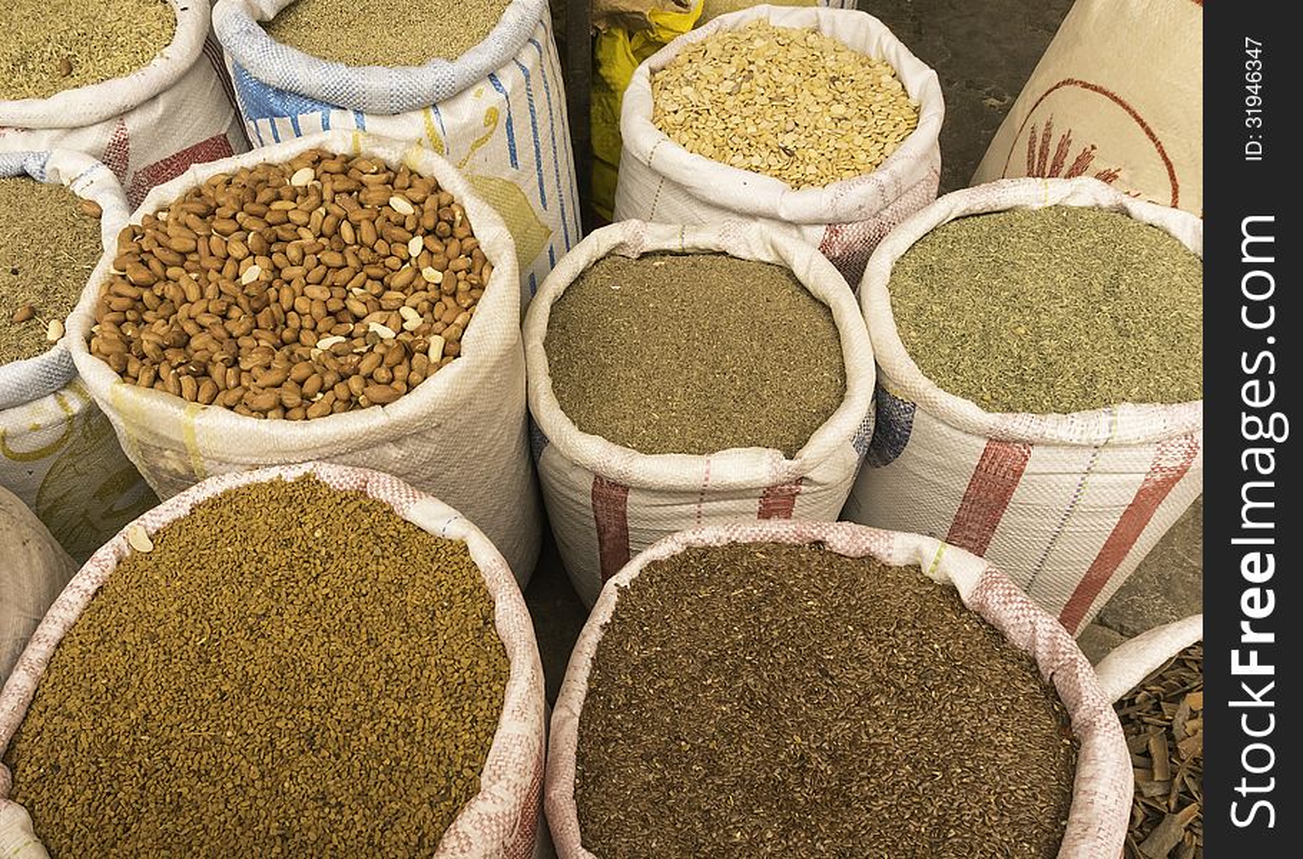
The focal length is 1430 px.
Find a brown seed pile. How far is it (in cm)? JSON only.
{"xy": [294, 289], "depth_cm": 146.7}
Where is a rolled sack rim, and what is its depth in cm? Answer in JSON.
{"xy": [328, 427], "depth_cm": 137.5}
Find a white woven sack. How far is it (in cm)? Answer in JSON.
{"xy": [394, 437], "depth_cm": 141.3}
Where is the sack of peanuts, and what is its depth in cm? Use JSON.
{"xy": [318, 329], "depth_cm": 144.9}
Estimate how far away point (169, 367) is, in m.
1.417
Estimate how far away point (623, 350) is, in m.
1.619
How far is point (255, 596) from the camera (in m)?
1.294
